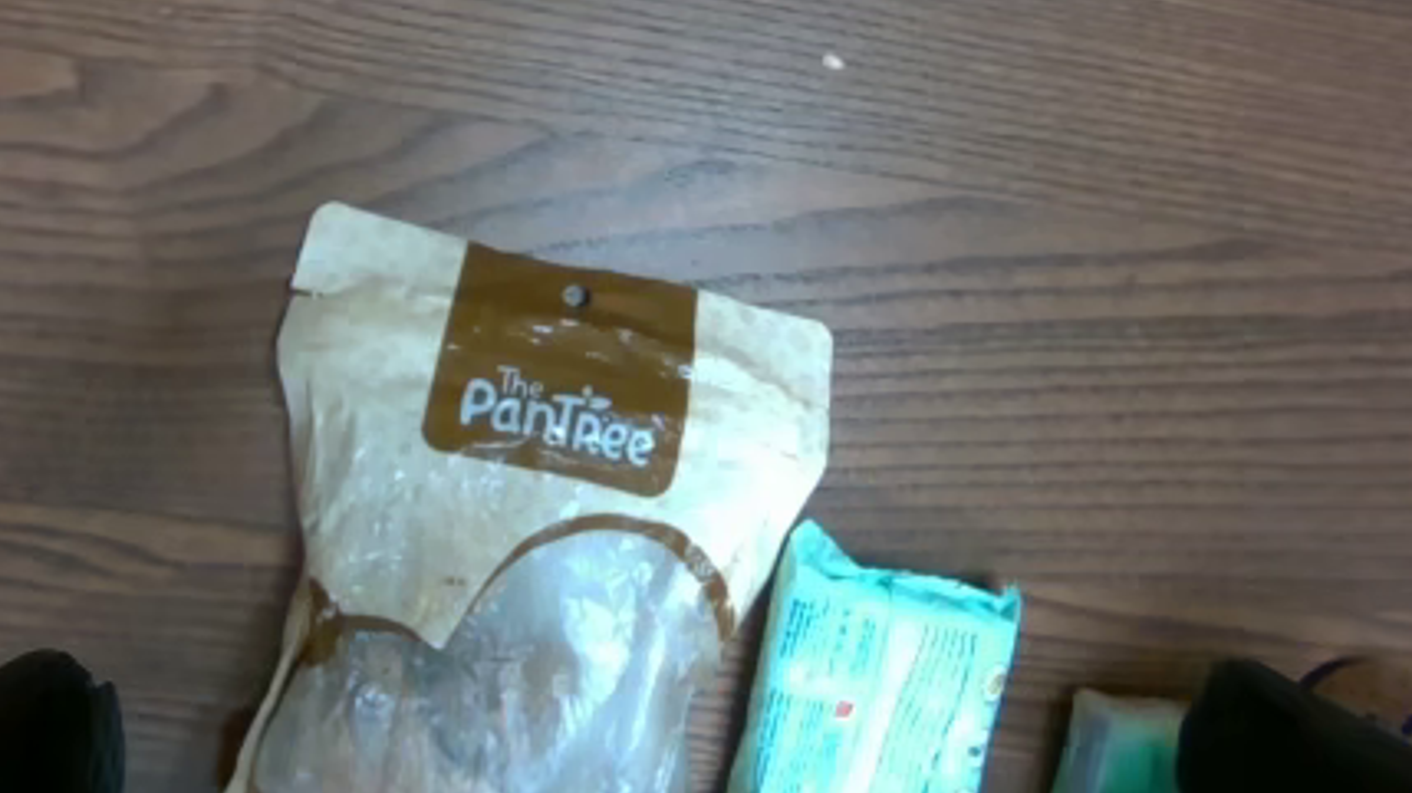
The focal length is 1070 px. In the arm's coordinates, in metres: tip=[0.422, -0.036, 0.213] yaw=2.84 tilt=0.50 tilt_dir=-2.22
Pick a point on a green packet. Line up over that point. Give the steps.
Green packet: at (887, 656)
Spot straight below the gripper: (479, 477)
Error right in the picture ≈ 0.116 m
Error up in the picture ≈ -0.053 m
Picture right, in the arm's axes = (cos(yaw), sin(yaw)) = (cos(2.84), sin(2.84)) = (-0.955, 0.297)
Picture up, in the arm's axes = (-sin(yaw), cos(yaw)) = (-0.297, -0.955)
Move = error right × picture right + error up × picture up = 0.116 × (-0.955, 0.297) + (-0.053) × (-0.297, -0.955) = (-0.095, 0.085) m
Target = tip + move = (0.422, -0.036) + (-0.095, 0.085) = (0.327, 0.049) m
Distance to move = √((-0.095)² + 0.085²) = 0.127 m
Lined up before the move (within 0.02 m)? 0.127 ≥ 0.02, so no
